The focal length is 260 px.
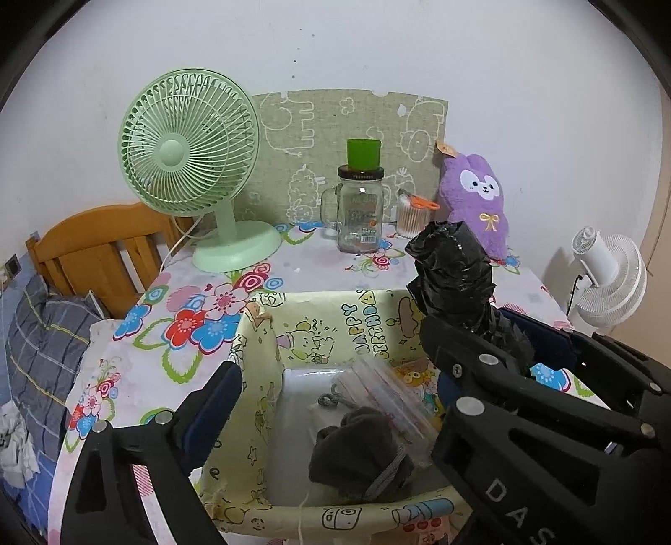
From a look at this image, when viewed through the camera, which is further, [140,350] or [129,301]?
[129,301]

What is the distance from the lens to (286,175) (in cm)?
47.9

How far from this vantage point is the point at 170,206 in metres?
0.293

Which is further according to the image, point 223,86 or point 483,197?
point 483,197

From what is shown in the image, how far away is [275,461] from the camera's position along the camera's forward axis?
17.0cm

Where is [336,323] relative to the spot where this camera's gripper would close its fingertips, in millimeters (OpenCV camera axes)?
(-1, -11, 69)

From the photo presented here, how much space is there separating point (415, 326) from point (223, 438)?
16.3 cm

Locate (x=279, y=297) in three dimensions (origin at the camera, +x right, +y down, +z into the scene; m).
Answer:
(-0.043, 0.003, 0.187)

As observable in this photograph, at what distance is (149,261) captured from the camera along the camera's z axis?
54.6cm

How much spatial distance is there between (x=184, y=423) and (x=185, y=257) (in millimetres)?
462

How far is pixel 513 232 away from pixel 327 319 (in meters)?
0.610

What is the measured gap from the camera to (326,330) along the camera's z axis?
20.3cm

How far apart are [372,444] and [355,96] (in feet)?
1.705

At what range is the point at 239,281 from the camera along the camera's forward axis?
37.5 centimetres

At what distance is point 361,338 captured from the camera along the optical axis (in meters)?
0.210

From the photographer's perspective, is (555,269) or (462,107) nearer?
(462,107)

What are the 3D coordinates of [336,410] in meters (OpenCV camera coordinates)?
(-0.001, 0.089, 0.182)

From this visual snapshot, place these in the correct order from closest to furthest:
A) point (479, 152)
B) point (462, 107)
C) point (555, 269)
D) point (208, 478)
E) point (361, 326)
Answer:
1. point (208, 478)
2. point (361, 326)
3. point (462, 107)
4. point (479, 152)
5. point (555, 269)

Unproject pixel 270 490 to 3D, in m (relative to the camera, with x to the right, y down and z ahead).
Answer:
(-0.051, 0.150, 0.149)

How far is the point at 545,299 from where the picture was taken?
0.331 m

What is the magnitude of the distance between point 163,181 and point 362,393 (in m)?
0.338

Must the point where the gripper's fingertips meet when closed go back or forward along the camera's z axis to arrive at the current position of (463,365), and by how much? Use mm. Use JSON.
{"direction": "back", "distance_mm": 54}

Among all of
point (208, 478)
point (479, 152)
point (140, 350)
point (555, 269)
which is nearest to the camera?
point (208, 478)

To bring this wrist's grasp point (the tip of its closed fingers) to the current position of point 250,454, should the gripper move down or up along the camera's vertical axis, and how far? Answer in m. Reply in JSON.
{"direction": "down", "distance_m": 0.063}

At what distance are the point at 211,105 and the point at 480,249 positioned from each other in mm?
305

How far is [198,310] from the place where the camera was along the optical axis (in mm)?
320

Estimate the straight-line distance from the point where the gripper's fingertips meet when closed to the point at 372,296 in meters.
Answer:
0.073
